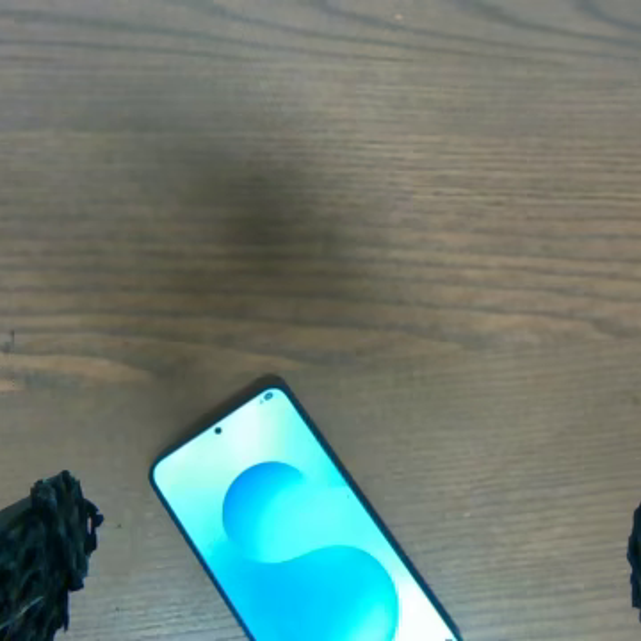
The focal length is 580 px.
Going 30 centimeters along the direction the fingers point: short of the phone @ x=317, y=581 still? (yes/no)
No.
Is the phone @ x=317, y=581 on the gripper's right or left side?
left
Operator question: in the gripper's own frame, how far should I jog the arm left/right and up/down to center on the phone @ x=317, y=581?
1.9 centimeters left and 14.6 centimeters down.
